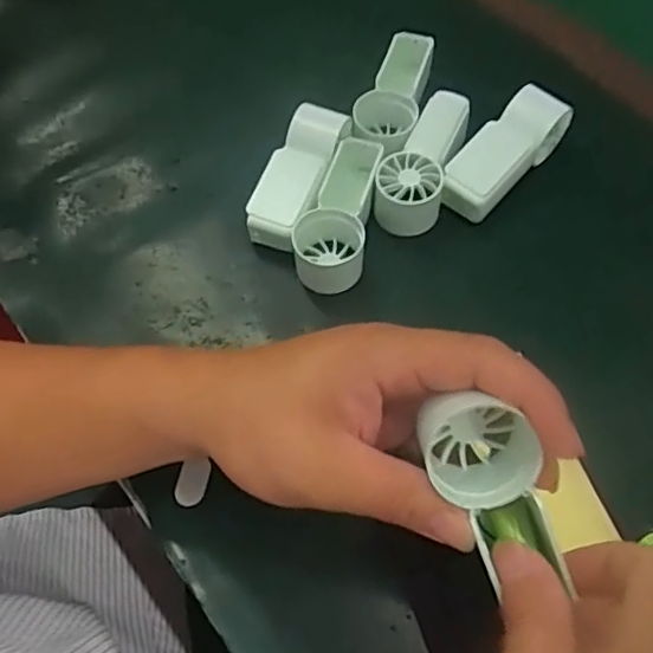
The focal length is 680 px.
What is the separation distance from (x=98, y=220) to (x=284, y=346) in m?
0.21

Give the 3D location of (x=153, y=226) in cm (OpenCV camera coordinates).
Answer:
(-10.9, -6.3, 42.8)

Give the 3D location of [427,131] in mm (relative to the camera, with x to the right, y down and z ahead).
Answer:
(61, -118, 412)

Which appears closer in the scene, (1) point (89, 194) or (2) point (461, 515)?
(2) point (461, 515)

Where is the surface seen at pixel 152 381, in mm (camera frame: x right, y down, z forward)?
(-71, 22, 276)

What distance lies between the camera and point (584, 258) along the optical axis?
46.5 centimetres

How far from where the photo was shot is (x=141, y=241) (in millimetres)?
428

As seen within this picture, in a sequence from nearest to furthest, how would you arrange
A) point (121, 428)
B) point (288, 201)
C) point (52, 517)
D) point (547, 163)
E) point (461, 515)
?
point (461, 515) → point (121, 428) → point (288, 201) → point (547, 163) → point (52, 517)

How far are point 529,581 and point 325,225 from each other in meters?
0.23

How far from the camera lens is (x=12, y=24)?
0.54m

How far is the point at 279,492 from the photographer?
248mm

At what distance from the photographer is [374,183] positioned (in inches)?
15.51

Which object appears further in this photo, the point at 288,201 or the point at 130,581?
the point at 130,581

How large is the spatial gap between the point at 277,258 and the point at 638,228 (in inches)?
9.64

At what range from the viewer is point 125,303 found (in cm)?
40.1

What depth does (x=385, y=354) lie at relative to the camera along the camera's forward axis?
24.5cm

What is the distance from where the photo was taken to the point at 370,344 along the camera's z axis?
24.8 centimetres

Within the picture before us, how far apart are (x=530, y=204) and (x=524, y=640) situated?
0.972ft

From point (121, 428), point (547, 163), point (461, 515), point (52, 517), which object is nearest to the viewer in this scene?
point (461, 515)

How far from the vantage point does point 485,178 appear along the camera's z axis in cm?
39.9

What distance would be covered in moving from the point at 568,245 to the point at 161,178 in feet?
0.90

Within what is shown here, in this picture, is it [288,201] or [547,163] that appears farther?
[547,163]

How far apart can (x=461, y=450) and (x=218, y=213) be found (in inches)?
9.29
